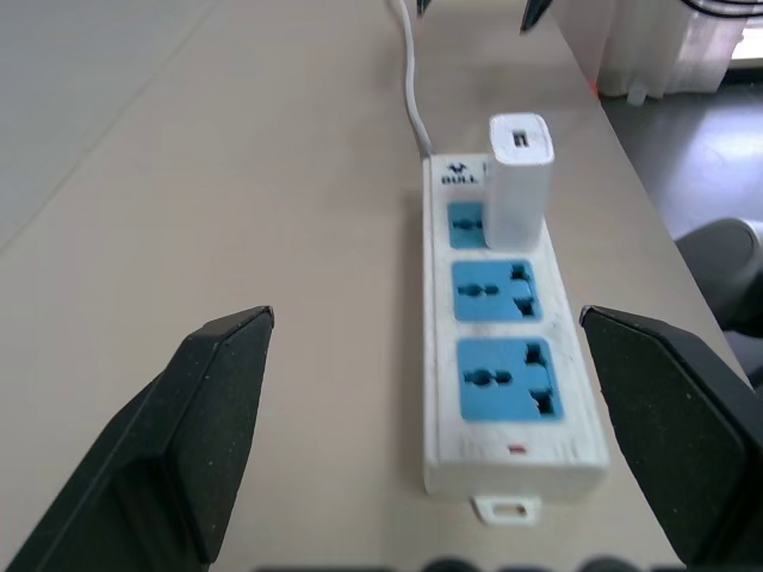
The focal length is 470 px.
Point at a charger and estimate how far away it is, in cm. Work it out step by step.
Position in the image: (520, 180)
Edges: (515, 247), (523, 114)
Size in pixels = √((523 − 515)² + (247 − 114)²) = 133 px
Physical size ≈ 5.6 cm
Distance from the camera = focal length × physical size / size in pixels = 470 × 5.6 / 133 = 19.8 cm
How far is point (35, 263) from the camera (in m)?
0.278
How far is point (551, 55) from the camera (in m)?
0.415
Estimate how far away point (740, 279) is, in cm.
36.9
